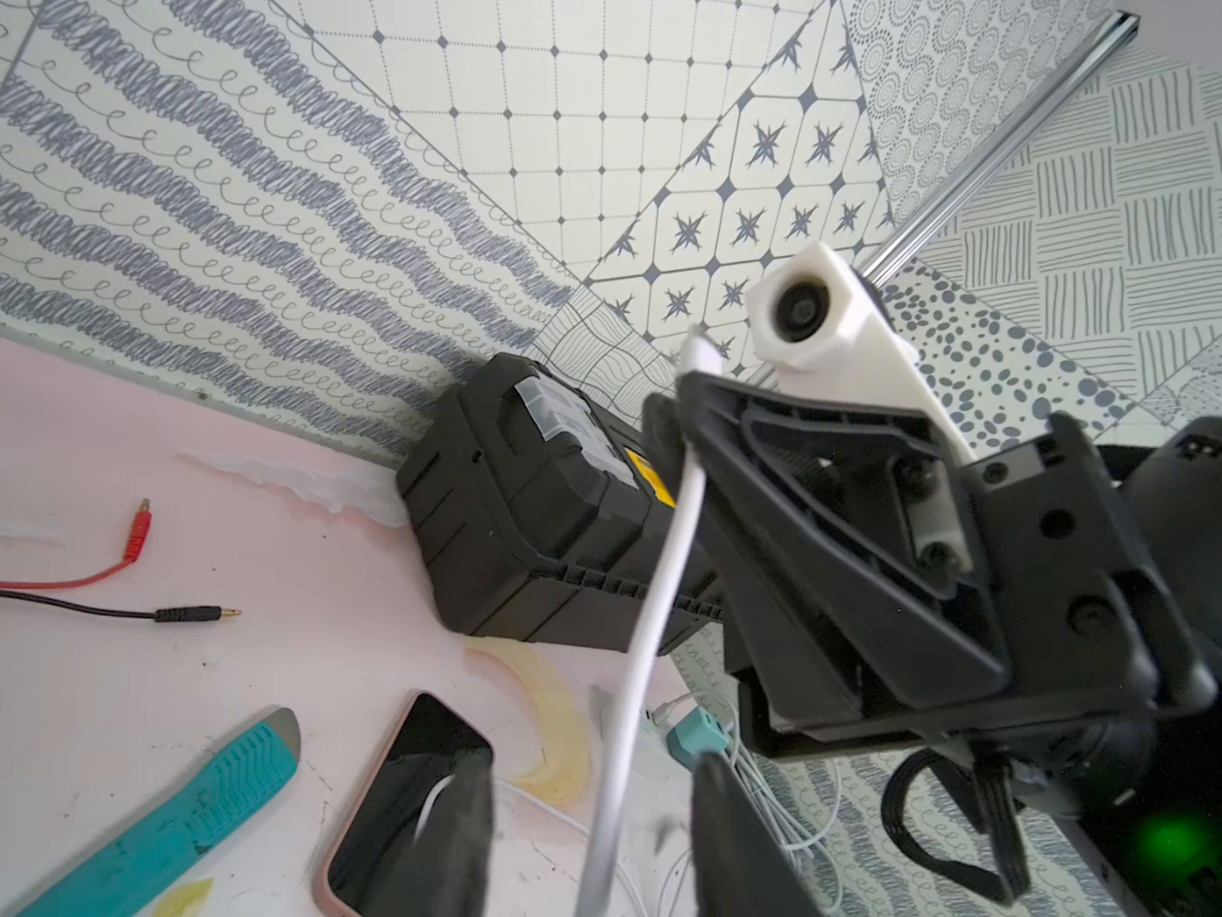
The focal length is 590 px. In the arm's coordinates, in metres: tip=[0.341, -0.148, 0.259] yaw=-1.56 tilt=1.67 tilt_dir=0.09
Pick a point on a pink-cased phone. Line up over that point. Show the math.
Pink-cased phone: pixel (400, 787)
Spot straight below the gripper: (593, 786)
Offset right in the picture ~ 0.058 m, ignoring height (the point only appears left of the landing spot because of the viewpoint)
Offset up in the picture ~ 0.201 m
Picture right, in the arm's axes = (cos(yaw), sin(yaw)) = (cos(-1.56), sin(-1.56)) = (0.011, -1.000)
Picture up, in the arm's axes = (-sin(yaw), cos(yaw)) = (1.000, 0.011)
Move = offset right * picture right + offset up * picture up = 0.058 * (0.011, -1.000) + 0.201 * (1.000, 0.011) = (0.202, -0.056) m
Goal = tip + move = (0.341, -0.148) + (0.202, -0.056) = (0.543, -0.204) m
Distance to move = sqrt(0.202**2 + (-0.056)**2) = 0.210 m
Lined up to begin with (within 0.02 m)? 0.210 >= 0.02, so no
